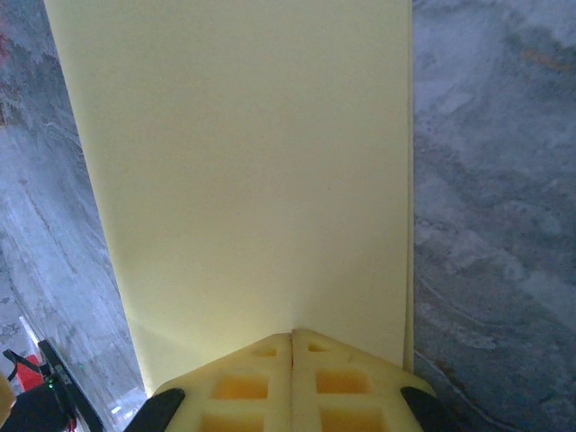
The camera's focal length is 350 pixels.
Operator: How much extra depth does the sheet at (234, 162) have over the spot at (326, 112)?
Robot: approximately 2.2 cm
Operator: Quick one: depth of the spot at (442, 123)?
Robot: approximately 5.5 cm
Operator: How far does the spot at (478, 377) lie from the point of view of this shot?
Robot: approximately 6.2 cm
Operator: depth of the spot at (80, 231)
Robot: approximately 21.5 cm
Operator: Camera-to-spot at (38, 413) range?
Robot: approximately 38.1 cm
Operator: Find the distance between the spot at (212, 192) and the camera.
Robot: approximately 10.0 cm
